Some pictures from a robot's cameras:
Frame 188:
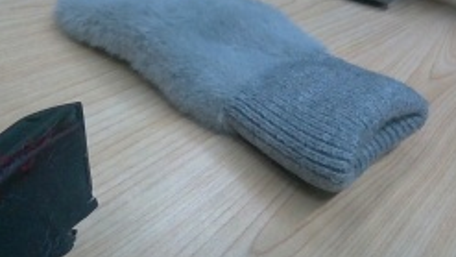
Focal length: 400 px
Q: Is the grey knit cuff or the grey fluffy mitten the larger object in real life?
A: grey fluffy mitten
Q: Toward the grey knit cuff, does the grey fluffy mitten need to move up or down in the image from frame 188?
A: down
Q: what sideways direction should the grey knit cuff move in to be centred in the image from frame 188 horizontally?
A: left
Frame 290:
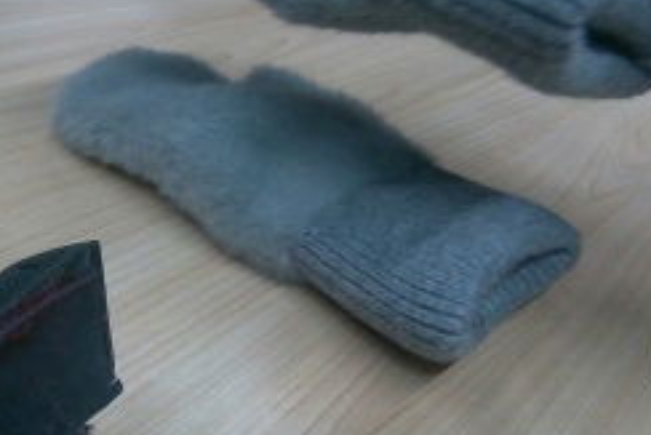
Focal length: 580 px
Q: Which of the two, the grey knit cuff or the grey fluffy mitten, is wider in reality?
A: grey fluffy mitten
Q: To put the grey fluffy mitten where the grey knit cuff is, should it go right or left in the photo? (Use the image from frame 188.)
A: right
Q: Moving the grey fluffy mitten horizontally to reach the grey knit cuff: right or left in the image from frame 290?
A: right
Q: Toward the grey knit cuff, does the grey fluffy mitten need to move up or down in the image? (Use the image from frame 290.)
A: down
